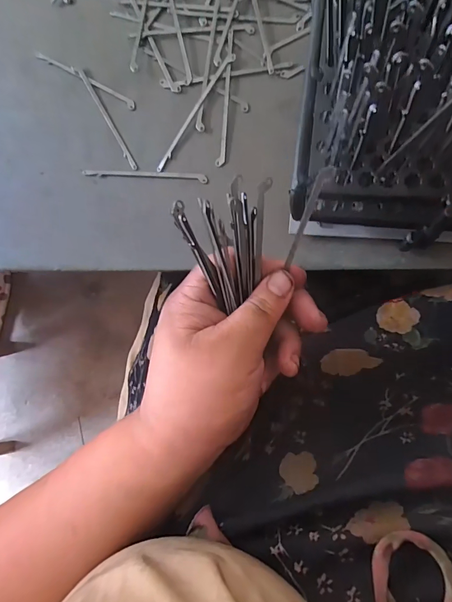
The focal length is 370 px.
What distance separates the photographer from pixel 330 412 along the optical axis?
231 millimetres

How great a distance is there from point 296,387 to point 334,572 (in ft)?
0.330

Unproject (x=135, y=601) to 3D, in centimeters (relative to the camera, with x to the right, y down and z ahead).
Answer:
(-3.5, 11.6, 14.2)

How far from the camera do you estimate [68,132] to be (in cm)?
33.2

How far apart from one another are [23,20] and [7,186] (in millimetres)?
159

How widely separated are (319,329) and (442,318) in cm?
14.9

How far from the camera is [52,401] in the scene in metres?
0.891

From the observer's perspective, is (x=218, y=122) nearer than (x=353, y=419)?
No

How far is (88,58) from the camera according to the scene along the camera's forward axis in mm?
333

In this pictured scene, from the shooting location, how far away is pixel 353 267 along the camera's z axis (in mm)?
283

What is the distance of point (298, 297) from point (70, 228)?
218 mm

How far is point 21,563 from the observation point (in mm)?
194

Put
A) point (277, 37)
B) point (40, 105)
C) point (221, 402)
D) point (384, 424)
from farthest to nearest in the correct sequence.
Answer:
point (40, 105)
point (277, 37)
point (384, 424)
point (221, 402)

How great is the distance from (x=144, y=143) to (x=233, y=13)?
0.422 ft

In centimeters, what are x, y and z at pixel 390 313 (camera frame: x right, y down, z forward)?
(13.6, 1.0, 30.6)

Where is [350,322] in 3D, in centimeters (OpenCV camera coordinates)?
(10.4, 1.7, 30.8)

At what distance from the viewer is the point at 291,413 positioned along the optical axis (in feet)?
0.769

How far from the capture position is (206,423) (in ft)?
0.605

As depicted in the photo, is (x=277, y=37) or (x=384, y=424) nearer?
(x=384, y=424)

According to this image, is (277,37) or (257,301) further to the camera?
(277,37)

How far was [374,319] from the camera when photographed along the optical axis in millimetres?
308

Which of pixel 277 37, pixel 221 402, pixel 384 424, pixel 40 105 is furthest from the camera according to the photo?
pixel 40 105

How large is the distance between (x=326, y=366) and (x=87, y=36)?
0.354 m
